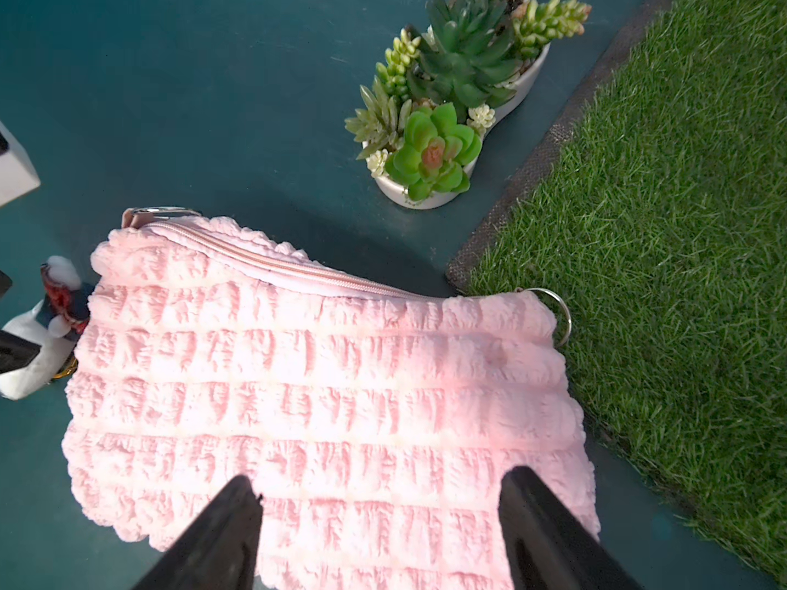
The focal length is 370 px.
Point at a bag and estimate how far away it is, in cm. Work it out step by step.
Location: (265, 366)
Endpoints: (78, 369), (594, 494)
Size in pixels = sqrt((594 - 78)^2 + (494 - 369)^2) = 531 px
True size: about 28.8 cm
Depth = focal length * true size / size in pixels = 370 * 28.8 / 531 = 20.1 cm
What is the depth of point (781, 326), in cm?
23.2
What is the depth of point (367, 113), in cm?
23.5
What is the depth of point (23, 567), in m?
0.266
